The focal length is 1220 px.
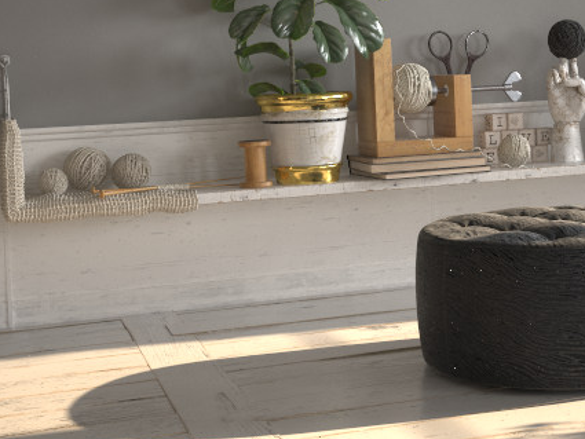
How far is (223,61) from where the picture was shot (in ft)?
12.8

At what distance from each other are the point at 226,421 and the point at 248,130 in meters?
1.47

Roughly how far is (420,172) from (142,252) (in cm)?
91

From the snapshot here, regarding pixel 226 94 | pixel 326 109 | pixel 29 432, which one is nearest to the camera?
pixel 29 432

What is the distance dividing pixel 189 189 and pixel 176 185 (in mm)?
42

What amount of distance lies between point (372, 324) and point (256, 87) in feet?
2.75

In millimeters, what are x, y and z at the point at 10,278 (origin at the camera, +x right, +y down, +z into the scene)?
(-842, 171, 3821)

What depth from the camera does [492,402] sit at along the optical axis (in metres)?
2.67

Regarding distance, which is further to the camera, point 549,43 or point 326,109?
point 549,43

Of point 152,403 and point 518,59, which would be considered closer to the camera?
point 152,403

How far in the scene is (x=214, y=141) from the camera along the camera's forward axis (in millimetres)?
3925

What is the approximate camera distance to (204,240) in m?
3.95

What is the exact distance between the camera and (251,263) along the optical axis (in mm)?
3999

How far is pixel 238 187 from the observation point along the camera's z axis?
3.72 metres

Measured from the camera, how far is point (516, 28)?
4138 millimetres

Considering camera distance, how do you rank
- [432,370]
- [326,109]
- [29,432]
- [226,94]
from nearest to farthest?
[29,432]
[432,370]
[326,109]
[226,94]

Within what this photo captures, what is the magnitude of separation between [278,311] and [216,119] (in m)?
0.64

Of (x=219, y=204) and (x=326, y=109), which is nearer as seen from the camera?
(x=326, y=109)

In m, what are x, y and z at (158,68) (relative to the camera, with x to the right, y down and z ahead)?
(-0.42, -0.48, 3.86)

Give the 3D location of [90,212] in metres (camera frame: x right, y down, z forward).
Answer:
(-0.57, -0.02, 3.54)

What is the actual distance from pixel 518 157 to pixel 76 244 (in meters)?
1.41

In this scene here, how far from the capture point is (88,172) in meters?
3.70

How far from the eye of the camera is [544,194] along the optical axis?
13.9 ft
